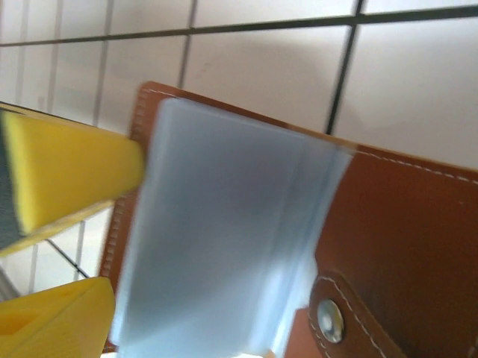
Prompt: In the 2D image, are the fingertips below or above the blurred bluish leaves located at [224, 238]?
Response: below

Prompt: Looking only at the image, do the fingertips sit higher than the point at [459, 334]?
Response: yes

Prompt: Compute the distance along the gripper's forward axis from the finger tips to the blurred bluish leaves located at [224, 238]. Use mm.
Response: 23 mm

